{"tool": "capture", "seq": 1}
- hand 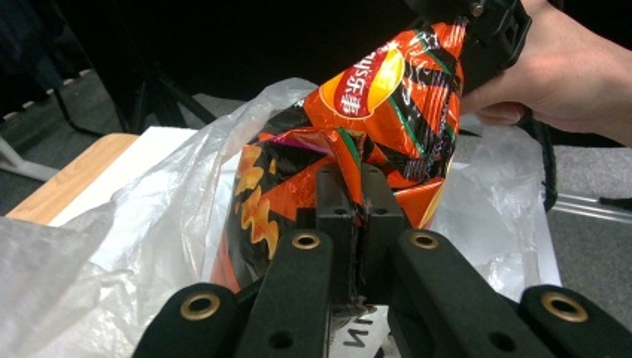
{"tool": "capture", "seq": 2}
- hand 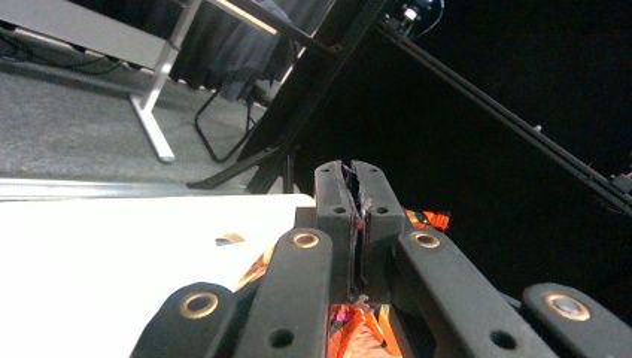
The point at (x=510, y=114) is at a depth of 3.3 ft.
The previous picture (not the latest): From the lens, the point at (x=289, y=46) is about 3.9 ft away.
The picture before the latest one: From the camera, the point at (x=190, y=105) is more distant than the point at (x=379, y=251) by 4.2 ft.
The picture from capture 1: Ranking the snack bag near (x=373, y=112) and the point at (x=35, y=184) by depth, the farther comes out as the point at (x=35, y=184).
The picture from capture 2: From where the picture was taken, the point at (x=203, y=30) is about 6.7 ft away.
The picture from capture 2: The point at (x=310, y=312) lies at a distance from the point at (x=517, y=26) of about 4.4 ft.
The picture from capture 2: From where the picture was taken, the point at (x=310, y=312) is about 0.2 ft away.
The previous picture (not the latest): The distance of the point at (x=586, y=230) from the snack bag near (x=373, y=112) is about 4.1 ft.
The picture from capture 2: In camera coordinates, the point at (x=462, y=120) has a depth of 3.9 ft.
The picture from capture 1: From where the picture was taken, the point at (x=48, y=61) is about 4.1 ft away.
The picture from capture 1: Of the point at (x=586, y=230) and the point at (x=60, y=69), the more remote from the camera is the point at (x=60, y=69).
